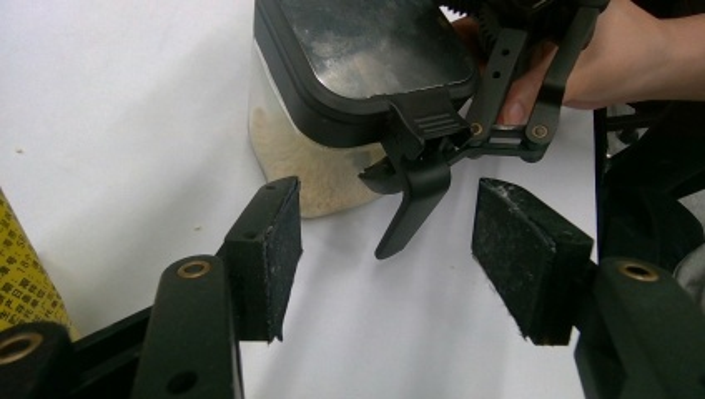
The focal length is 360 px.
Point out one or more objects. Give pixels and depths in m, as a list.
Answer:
- black lid [374, 50]: 0.131 m

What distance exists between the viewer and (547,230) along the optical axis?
73 millimetres

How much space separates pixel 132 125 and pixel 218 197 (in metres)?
0.059

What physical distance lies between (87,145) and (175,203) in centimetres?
5.2

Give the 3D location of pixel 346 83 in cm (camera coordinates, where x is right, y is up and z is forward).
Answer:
(-0.2, 3.9, 12.0)

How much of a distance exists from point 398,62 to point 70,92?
169mm

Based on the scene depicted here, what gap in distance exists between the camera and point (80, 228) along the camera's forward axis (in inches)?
6.13

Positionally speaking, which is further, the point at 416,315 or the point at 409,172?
the point at 416,315

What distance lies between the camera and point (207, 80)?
0.688 feet

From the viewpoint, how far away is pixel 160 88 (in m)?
0.199

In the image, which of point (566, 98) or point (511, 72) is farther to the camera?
point (566, 98)

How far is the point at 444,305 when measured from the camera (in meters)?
0.186

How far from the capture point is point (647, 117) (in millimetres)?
1185

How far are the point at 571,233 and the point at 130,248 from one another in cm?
16.6

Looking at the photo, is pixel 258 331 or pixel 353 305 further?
pixel 353 305

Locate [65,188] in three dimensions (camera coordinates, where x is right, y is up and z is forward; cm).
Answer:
(-12.9, 0.5, 16.1)

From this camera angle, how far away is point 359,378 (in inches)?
6.26

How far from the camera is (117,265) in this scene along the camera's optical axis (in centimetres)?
15.3
